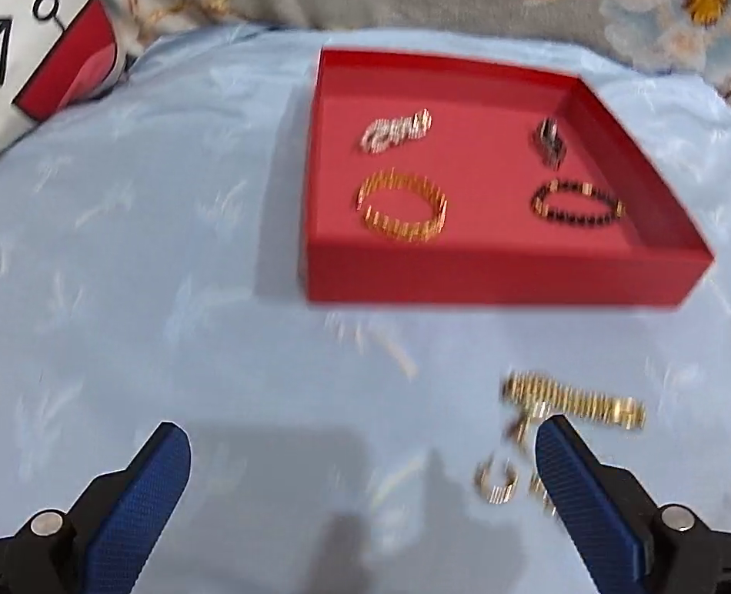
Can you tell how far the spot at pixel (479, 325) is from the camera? That's 0.247 meters.
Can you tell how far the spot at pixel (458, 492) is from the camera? That's 0.186 meters.
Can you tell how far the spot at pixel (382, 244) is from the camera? That's 0.213 meters.
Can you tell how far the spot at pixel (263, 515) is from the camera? That's 0.173 meters.
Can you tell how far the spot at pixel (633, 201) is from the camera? That's 0.314 meters.
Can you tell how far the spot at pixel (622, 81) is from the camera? That's 0.412 meters.
